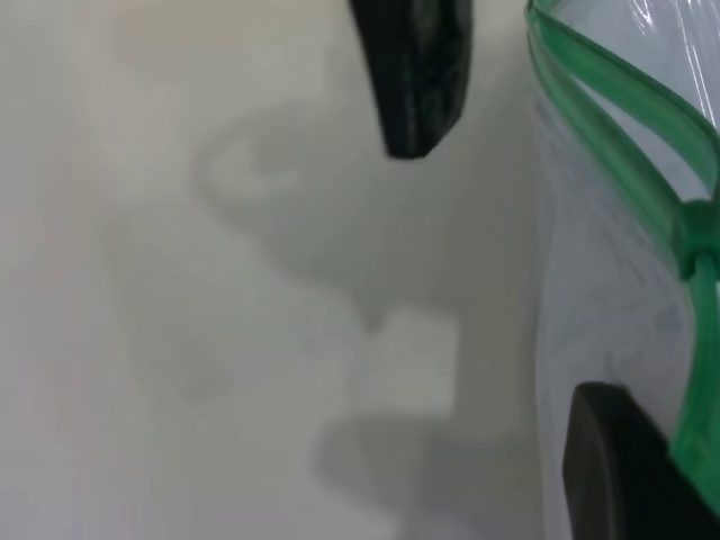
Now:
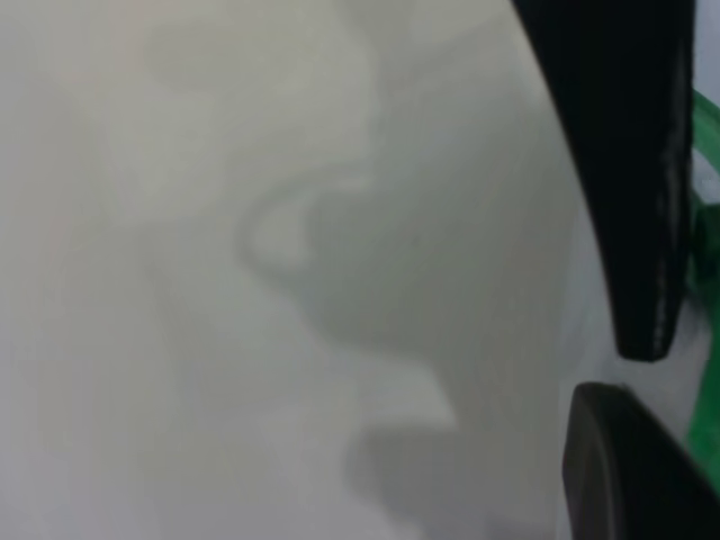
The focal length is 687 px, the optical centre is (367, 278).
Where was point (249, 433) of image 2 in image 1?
[203, 382]
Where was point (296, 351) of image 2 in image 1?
[251, 301]
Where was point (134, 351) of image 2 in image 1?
[84, 301]
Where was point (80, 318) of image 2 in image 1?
[28, 269]
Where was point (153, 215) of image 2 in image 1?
[103, 164]
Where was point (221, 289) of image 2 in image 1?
[174, 239]
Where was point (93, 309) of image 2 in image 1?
[42, 260]
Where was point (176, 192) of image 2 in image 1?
[127, 141]
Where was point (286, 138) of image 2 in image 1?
[241, 87]
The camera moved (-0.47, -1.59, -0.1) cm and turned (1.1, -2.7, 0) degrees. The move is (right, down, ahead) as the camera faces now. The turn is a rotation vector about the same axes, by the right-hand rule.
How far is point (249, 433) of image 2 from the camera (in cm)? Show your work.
Same point in image 1: (203, 382)
Lens distortion: small
Without the rotation = (203, 382) rotated by (-1.1, 2.7, 0) degrees = (236, 394)
Shift in y = 394 − 433 = -39 px
Pixels from centre = 394 − 278 = 116 px
Depth = (focal length × move down − pixels from centre × move ahead) ÷ shift = (687 × (-1.59) − 116 × (-0.1)) ÷ (-39) = (-1092.33 − (-11.6)) ÷ (-39) = -1080.73 ÷ (-39) = 27.7 cm
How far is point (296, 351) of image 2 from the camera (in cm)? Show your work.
Same point in image 1: (251, 301)
Lens distortion: small
Without the rotation = (251, 301) rotated by (-1.1, 2.7, 0) degrees = (284, 314)
Shift in y = 314 − 351 = -37 px
Pixels from centre = 314 − 278 = 36 px
Depth = (focal length × move down − pixels from centre × move ahead) ÷ shift = (687 × (-1.59) − 36 × (-0.1)) ÷ (-37) = (-1092.33 − (-3.6)) ÷ (-37) = -1088.73 ÷ (-37) = 29.4 cm
